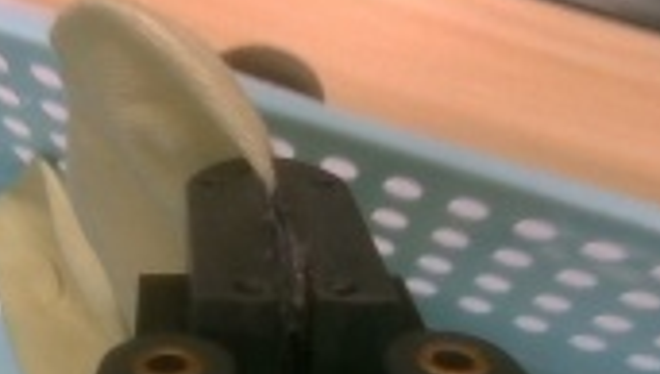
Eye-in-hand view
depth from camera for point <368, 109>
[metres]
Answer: 0.309 metres
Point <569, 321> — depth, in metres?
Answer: 0.228 metres
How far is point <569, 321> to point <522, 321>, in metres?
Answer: 0.012 metres
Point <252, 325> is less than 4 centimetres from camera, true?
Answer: No
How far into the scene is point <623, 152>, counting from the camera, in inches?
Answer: 12.3 inches
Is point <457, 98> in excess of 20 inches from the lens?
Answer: No
